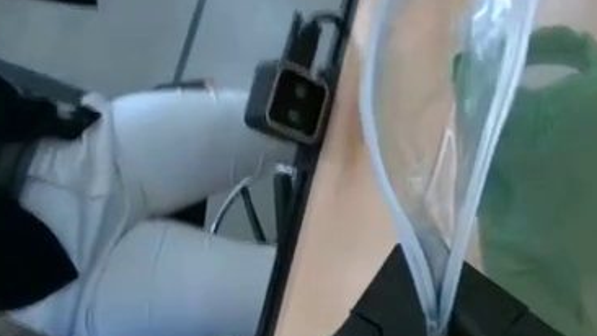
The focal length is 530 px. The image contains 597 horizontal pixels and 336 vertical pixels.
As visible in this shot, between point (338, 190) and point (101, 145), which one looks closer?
point (338, 190)

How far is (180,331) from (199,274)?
9.2 centimetres

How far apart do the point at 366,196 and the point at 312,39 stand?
12.1 cm

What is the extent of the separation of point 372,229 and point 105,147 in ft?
1.809

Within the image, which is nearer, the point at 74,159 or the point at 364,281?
the point at 364,281

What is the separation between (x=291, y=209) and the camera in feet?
1.235

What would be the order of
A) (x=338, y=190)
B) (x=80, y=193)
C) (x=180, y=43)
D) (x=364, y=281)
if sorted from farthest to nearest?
(x=180, y=43) > (x=80, y=193) > (x=338, y=190) > (x=364, y=281)

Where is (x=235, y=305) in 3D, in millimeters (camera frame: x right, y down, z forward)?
(-88, 200, 778)

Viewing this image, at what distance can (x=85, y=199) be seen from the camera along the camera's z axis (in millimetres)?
752

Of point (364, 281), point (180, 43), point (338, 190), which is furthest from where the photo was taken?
point (180, 43)

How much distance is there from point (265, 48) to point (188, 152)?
1.067m

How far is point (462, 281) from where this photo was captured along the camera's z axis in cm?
8.2

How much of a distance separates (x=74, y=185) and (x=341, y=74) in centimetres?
50.4

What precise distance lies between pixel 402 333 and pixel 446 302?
15 mm

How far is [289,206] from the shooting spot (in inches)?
14.87

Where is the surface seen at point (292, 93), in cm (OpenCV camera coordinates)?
(-0.2, -4.8, 35.0)

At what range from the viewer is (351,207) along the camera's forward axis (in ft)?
1.094

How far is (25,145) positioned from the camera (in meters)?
0.736

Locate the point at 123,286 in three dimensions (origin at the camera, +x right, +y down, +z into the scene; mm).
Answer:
(-239, 165, 764)

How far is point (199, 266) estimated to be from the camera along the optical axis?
2.554 ft

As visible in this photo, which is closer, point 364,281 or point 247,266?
point 364,281

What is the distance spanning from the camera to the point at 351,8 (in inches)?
15.32

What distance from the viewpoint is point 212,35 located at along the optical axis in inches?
81.28
